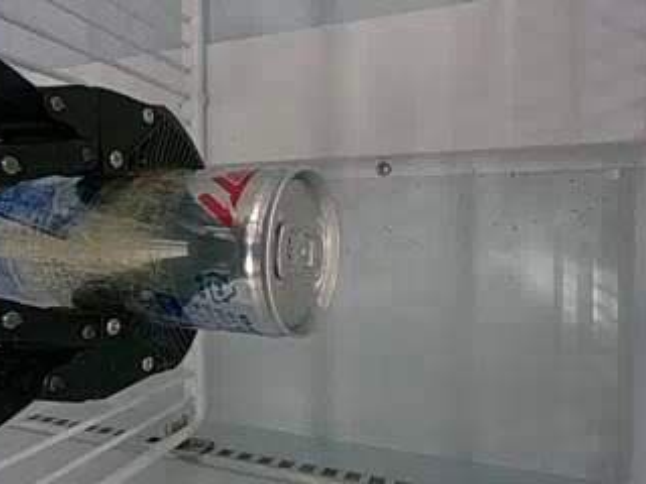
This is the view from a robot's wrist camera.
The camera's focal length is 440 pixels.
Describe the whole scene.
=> A black gripper holds a silver drink can with blue and red markings, its lid facing the right of the picture. Around it are white wire shelving and pale, smooth walls, like the inside of a fridge or display cabinet. A dark slotted strip runs along the bottom.
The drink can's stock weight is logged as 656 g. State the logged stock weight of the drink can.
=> The drink can's logged stock weight is 656 g.
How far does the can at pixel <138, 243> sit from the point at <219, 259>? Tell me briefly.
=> Around 0.026 meters, point to point.
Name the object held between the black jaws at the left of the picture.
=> It is a metal drink can with a pull tab.
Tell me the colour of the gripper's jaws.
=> Black
